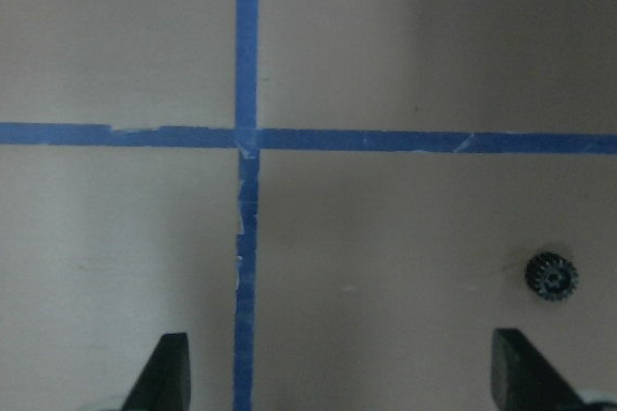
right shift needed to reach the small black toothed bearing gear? yep
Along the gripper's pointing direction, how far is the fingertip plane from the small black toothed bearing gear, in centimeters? ~8.4 cm
